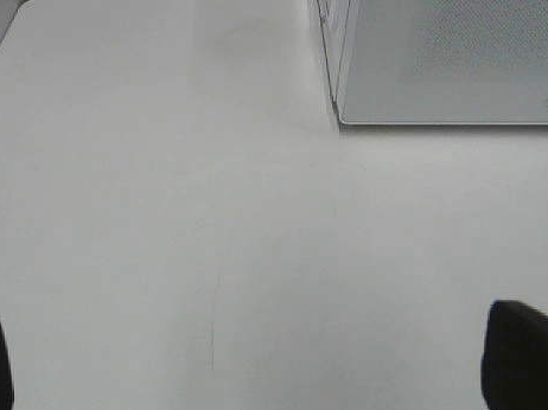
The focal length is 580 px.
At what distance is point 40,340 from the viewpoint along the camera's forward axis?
39.6 cm

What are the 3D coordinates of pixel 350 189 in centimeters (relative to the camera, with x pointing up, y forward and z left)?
(1.4, 50.4, -6.5)

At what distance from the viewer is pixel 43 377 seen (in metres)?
0.379

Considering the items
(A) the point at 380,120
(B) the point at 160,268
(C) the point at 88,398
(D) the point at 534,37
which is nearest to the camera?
(C) the point at 88,398

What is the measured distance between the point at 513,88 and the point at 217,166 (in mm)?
261

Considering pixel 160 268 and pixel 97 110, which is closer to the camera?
pixel 160 268

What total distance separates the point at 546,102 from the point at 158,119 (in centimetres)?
34.8

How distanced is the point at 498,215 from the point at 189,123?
11.15 inches

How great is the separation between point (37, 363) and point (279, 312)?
0.167 meters

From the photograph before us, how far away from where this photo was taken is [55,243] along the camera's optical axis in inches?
17.81

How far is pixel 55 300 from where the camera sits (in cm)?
41.8

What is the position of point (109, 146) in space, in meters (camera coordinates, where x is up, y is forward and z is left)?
(0.054, 0.529, 0.151)

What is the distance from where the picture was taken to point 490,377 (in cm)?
12.2

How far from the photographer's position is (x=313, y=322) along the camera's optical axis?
41.6cm

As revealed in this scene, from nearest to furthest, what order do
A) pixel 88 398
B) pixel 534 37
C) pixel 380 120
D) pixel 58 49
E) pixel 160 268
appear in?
pixel 88 398, pixel 160 268, pixel 534 37, pixel 380 120, pixel 58 49

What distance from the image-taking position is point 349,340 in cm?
40.8

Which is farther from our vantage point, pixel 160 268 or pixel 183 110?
pixel 183 110

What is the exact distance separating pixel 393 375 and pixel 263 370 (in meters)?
0.084

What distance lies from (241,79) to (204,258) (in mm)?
230

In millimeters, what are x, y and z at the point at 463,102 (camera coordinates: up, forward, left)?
(90, 524, -165)

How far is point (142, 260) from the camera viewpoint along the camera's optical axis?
0.445 meters

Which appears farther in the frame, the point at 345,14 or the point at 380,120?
the point at 380,120

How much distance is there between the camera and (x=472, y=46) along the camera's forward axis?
1.572 feet
